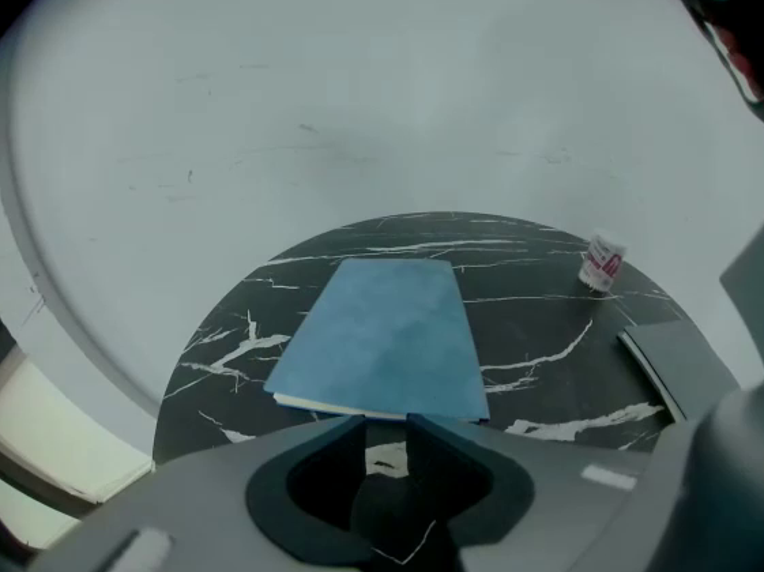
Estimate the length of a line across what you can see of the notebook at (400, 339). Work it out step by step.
Physical size ≈ 16.6 cm
Opposite edges: (292, 339), (471, 339)
Apparent size = 471 - 292 = 179 px
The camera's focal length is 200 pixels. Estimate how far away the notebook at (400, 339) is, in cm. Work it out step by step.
Depth = focal length · physical size / apparent size = 200 · 16.6 / 179 = 18.5 cm
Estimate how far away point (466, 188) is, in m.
0.549
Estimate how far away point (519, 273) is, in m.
0.261
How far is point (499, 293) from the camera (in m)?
0.226
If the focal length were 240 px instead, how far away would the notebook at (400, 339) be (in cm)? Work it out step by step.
Depth = focal length · physical size / apparent size = 240 · 16.6 / 179 = 22.3 cm
